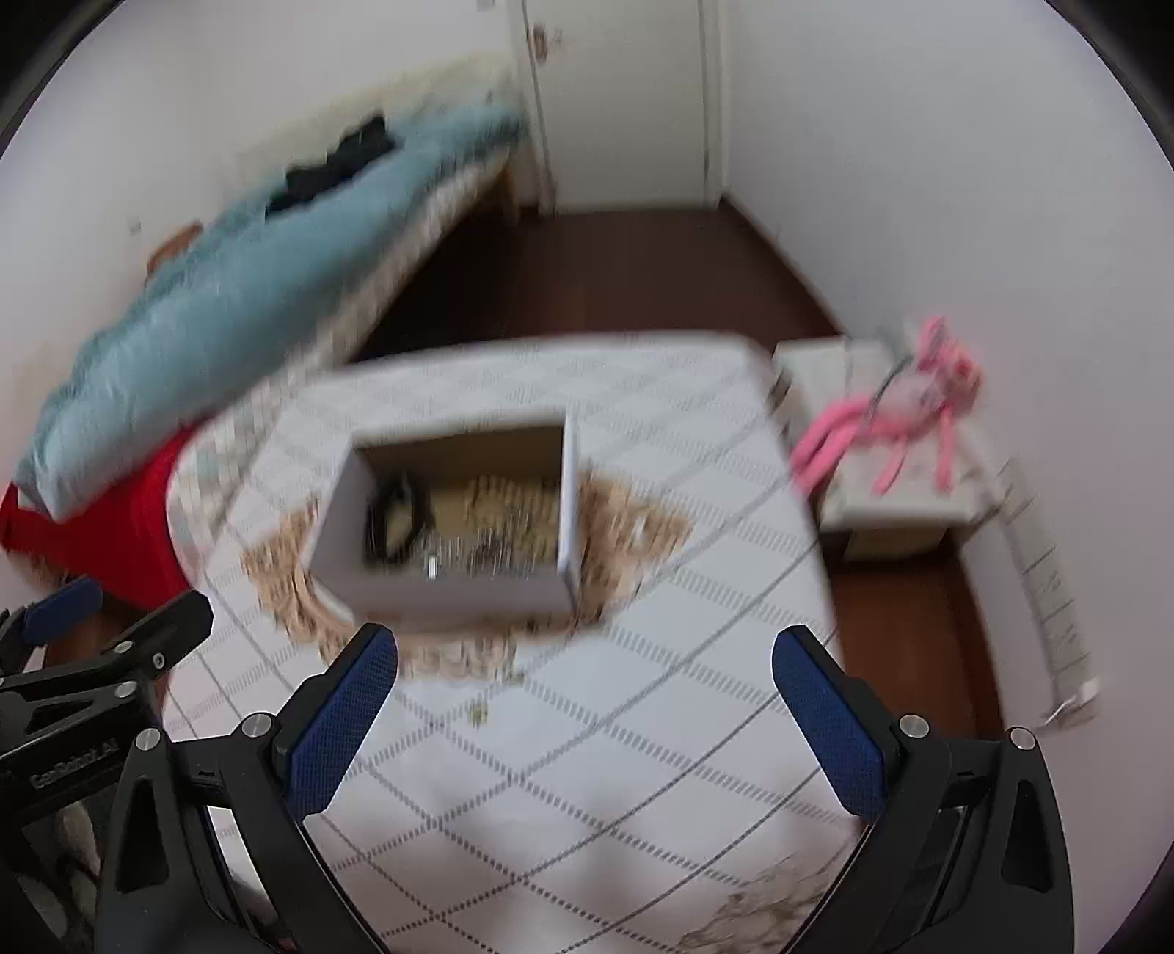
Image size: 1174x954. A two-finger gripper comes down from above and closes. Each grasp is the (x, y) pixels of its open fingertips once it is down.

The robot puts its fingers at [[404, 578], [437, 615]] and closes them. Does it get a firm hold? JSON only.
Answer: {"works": false, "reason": "off_balance"}

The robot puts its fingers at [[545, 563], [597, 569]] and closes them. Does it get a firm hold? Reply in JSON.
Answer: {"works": true}

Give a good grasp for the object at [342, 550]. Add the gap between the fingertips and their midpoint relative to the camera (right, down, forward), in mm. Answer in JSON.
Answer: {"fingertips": [[442, 568], [457, 626]], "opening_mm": 45, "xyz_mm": [-85, 62, 276]}

